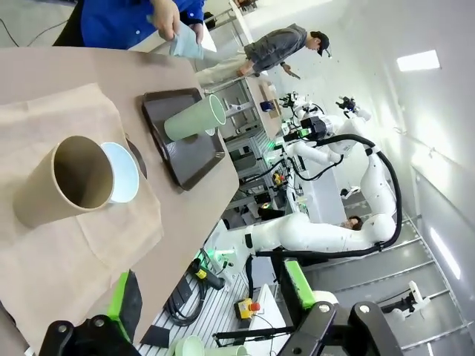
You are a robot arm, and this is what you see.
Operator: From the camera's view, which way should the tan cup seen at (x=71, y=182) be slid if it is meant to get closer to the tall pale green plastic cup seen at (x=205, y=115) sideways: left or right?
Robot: right
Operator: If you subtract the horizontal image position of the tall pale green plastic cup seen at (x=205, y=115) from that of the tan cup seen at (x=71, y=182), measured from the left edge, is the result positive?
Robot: no
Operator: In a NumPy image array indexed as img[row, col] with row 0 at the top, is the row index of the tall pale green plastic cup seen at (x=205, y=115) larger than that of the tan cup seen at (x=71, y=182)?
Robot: no
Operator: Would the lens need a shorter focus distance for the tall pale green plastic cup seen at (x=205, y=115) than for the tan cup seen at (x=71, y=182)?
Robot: no
